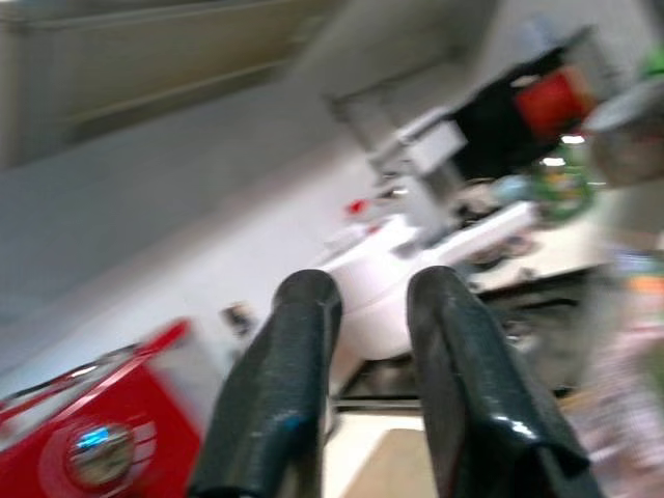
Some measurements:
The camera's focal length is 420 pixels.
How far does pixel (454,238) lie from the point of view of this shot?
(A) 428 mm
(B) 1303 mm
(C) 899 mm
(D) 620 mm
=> (D) 620 mm
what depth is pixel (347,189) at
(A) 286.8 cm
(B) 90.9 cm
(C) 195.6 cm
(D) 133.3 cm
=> (B) 90.9 cm
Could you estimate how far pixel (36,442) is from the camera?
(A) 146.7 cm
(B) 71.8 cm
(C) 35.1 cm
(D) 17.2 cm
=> (C) 35.1 cm
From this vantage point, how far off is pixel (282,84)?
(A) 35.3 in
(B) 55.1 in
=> (A) 35.3 in
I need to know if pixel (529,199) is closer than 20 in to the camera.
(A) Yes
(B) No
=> (B) No
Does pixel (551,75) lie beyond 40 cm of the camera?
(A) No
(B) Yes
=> (B) Yes
